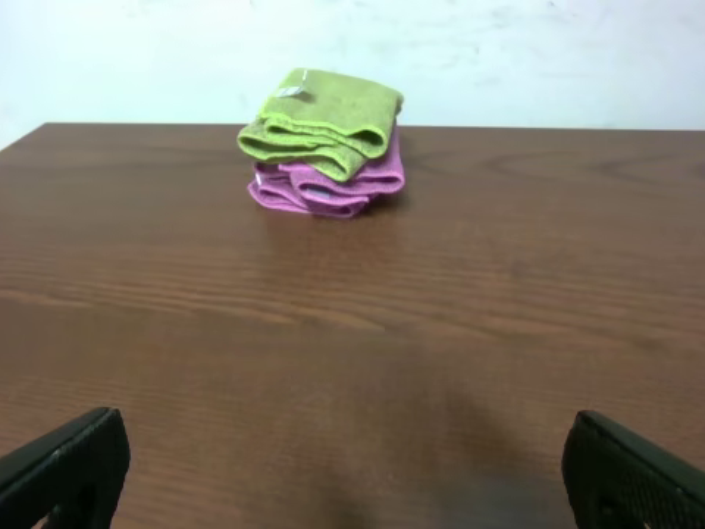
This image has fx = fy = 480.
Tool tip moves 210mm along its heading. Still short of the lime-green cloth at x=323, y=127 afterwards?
Yes
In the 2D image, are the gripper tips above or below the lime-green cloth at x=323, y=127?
Below
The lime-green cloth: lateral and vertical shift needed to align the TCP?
Left 15mm and up 3mm
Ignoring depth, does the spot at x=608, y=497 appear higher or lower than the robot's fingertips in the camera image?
Lower
